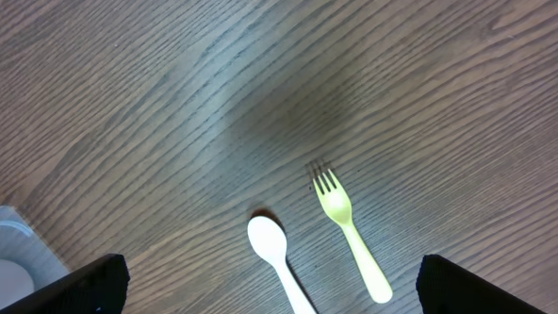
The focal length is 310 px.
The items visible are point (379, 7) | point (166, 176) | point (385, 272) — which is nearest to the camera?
point (379, 7)

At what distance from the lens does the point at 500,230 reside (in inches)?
11.94

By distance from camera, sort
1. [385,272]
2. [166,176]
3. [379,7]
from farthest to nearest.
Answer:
[385,272]
[166,176]
[379,7]

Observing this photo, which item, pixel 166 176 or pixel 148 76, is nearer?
pixel 148 76

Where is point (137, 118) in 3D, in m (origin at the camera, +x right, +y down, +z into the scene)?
(-0.125, -0.034, 0.263)

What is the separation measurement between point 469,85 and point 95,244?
37.6cm

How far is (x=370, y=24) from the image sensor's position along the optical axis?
24.9 centimetres

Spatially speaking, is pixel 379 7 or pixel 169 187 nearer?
pixel 379 7

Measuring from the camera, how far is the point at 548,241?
1.011 ft

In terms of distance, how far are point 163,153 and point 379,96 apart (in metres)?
0.196

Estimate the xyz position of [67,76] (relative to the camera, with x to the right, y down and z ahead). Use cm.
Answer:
(-18.0, -6.8, 25.2)

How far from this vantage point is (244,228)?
29.5cm

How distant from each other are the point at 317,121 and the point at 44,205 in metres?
0.269

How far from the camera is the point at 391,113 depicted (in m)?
0.269

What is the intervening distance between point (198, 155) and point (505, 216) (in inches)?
11.73

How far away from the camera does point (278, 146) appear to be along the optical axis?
27.4 centimetres

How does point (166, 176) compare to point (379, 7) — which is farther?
point (166, 176)

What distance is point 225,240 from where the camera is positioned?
0.974 ft

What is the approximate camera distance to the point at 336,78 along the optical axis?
260 mm

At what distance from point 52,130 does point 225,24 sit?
181 mm

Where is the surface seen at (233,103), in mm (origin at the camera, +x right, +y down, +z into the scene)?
(-40, -46, 263)

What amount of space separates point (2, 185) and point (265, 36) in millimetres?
280

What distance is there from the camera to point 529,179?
0.952ft
